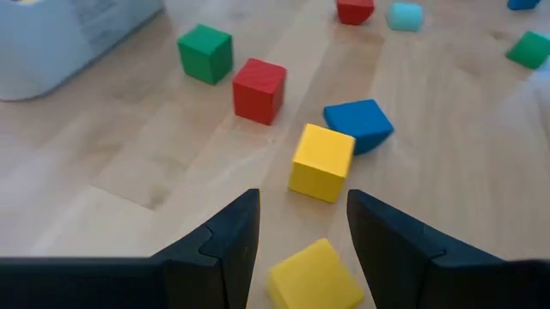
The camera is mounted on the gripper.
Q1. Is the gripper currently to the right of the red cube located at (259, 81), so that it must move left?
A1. yes

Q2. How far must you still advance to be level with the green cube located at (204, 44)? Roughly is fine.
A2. about 12cm

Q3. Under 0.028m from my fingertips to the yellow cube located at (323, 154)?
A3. no

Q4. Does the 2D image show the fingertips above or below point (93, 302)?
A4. above

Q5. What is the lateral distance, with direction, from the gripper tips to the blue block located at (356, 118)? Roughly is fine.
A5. 4cm to the right

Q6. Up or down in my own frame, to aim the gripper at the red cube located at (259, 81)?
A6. up

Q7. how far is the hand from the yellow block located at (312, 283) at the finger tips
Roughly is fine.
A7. about 3cm

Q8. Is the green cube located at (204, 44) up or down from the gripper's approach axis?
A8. up

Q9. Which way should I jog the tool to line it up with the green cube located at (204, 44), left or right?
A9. left

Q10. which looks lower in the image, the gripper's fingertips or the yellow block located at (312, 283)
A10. the yellow block located at (312, 283)

